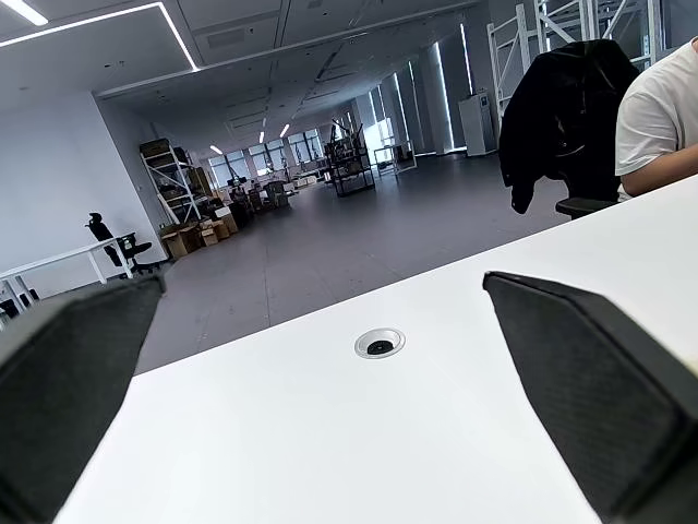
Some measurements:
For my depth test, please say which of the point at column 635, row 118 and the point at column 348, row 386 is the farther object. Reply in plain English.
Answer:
Seen from the camera, of the point at column 635, row 118 and the point at column 348, row 386 the further one is the point at column 635, row 118.
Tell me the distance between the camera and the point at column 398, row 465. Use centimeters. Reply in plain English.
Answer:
The range from the camera to the point at column 398, row 465 is 25.7 cm.
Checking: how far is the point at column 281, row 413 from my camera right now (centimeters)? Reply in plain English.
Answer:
The point at column 281, row 413 lies at roughly 35.5 cm from the camera.
